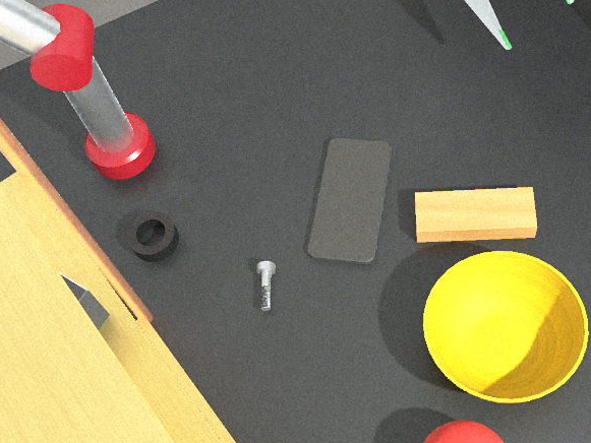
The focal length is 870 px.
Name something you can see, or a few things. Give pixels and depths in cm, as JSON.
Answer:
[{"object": "phone", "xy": [350, 201], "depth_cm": 92.3}, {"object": "bolt", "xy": [266, 281], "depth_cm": 88.7}, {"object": "bowl", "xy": [506, 326], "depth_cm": 84.0}]

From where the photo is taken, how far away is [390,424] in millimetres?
816

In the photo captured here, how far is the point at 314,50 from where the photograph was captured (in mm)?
1035

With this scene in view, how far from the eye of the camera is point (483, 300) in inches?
33.41

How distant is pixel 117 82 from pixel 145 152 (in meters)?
0.13

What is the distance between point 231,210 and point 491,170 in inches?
11.17

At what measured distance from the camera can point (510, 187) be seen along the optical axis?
914mm

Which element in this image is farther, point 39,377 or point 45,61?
point 45,61

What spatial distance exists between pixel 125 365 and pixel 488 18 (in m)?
0.55

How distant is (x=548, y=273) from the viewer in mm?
811

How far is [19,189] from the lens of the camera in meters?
0.63

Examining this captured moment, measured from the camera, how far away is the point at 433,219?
88.2 cm

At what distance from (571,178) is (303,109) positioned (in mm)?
305

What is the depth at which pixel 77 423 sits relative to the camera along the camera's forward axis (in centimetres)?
22.8

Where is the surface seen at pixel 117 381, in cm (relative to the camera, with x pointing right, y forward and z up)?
(-4.7, 23.2, -4.3)

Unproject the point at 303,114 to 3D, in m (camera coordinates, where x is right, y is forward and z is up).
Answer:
(0.009, 0.995, 0.123)

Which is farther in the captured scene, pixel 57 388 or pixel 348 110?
pixel 348 110

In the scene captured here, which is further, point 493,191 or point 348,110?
point 348,110
